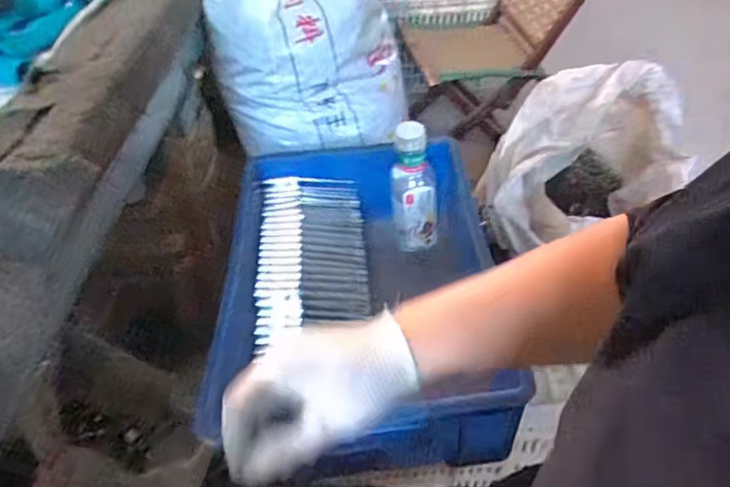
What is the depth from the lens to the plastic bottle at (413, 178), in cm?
73.3
